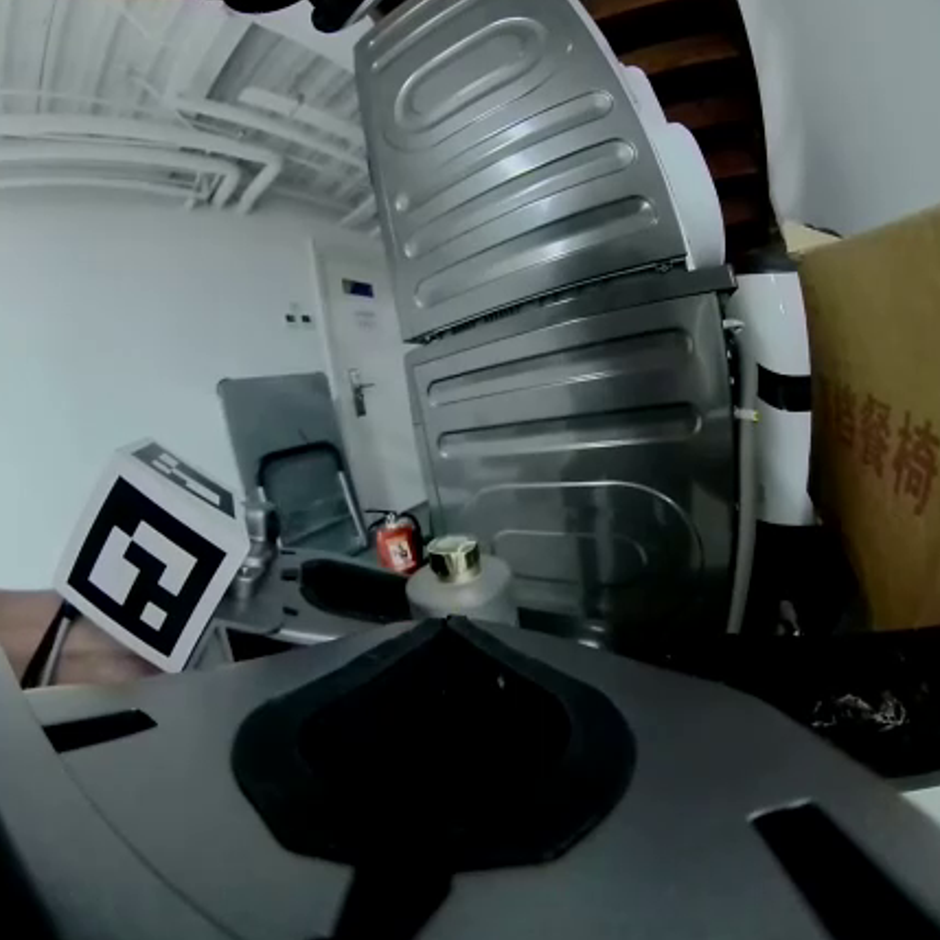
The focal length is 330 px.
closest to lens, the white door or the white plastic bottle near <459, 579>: the white plastic bottle
